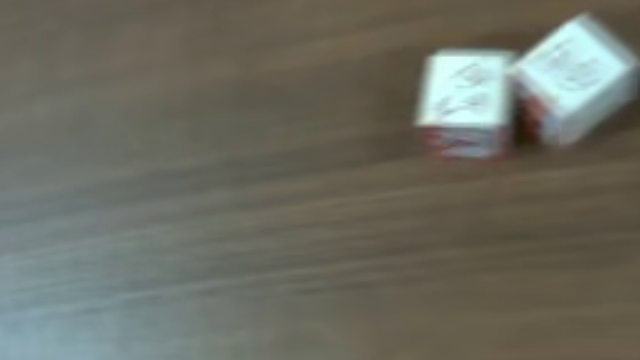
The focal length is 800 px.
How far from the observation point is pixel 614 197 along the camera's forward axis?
31.2cm

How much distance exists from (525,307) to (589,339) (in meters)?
0.025

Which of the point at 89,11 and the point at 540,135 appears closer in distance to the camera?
the point at 540,135

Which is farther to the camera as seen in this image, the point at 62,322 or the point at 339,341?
the point at 62,322

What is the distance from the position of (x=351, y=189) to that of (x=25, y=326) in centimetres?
16.0

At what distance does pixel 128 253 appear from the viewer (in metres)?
0.350

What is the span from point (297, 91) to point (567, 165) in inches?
4.64

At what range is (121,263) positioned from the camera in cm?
34.9

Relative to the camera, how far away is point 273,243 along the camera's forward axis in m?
0.336

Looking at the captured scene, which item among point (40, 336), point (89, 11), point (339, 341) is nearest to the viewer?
point (339, 341)

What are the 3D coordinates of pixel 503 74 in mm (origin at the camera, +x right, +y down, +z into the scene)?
(67, -38, 308)

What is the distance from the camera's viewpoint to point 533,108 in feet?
1.038

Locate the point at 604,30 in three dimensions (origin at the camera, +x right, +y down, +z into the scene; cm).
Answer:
(11.2, -5.8, 33.9)

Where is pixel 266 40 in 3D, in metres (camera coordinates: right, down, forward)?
(-0.026, -0.064, 0.376)

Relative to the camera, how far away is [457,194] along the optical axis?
0.326 m

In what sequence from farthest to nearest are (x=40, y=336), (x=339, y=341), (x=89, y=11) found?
(x=89, y=11) → (x=40, y=336) → (x=339, y=341)

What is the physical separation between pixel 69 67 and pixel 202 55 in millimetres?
72

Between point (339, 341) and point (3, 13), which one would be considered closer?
point (339, 341)

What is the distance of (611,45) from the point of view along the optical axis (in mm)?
303

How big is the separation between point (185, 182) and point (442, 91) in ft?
0.395

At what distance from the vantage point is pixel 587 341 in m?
0.293

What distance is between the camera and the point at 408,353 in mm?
305

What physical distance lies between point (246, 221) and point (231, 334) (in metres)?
0.049
